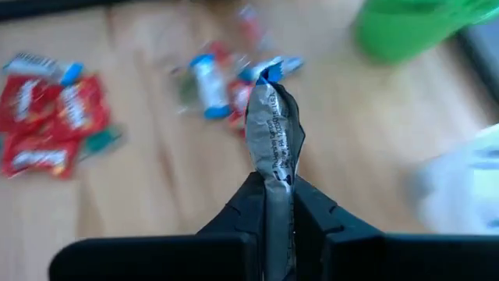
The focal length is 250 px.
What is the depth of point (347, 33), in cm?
41.6
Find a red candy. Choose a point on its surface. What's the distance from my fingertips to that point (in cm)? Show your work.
Where the fingertips would meet: pixel (278, 183), depth ≈ 10.9 cm
Red candy: pixel (28, 97), depth ≈ 30.9 cm
Ahead = object depth − fingertip depth = 30.9 − 10.9 = 20.0 cm
Right of the fingertips ≈ -28.9 cm
Down from the fingertips ≈ -7.2 cm
Distance = √(ahead² + right² + down²) = √(20.0² + (-28.9)² + (-7.2)²) = 35.9 cm
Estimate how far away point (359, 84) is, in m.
0.389
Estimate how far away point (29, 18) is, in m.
0.362
